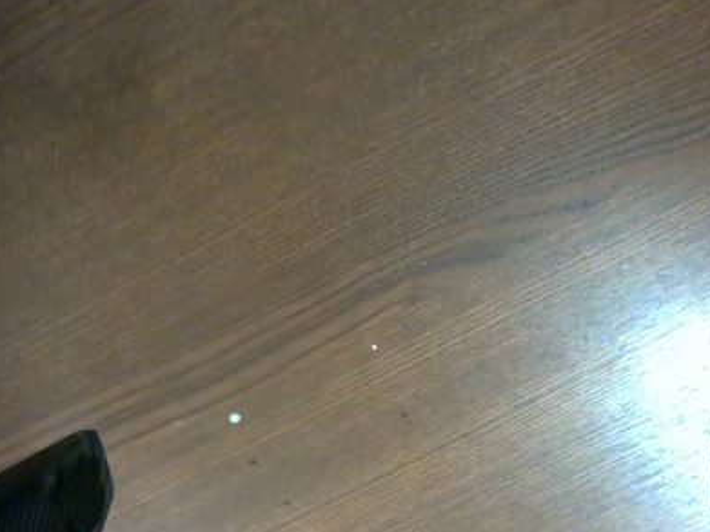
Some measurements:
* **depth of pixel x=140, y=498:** 12 in
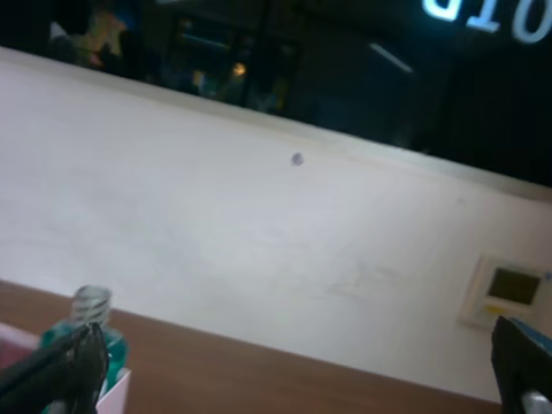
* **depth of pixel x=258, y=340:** 26 in
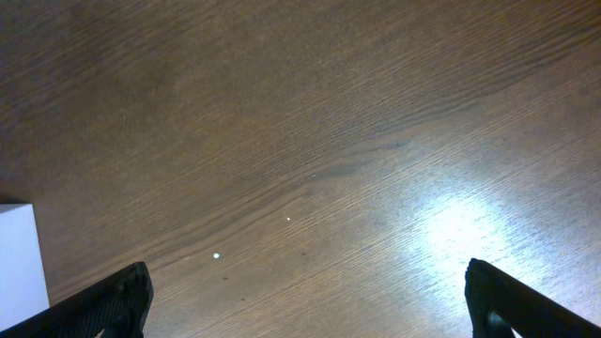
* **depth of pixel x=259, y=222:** 11 in
